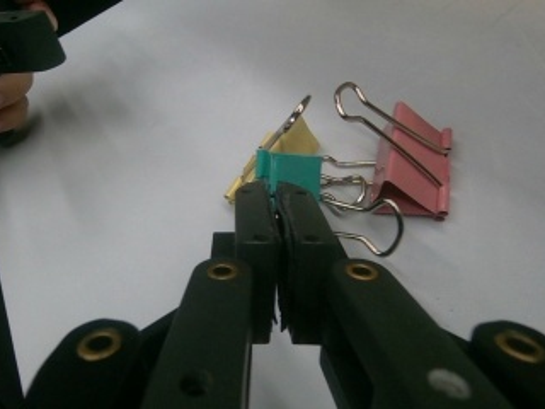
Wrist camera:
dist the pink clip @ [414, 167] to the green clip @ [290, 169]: 4.6 cm
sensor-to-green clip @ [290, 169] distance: 12.8 cm
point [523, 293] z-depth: 12.0 cm
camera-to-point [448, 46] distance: 20.1 cm
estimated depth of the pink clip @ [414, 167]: 13.9 cm
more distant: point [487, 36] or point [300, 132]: Point [487, 36]
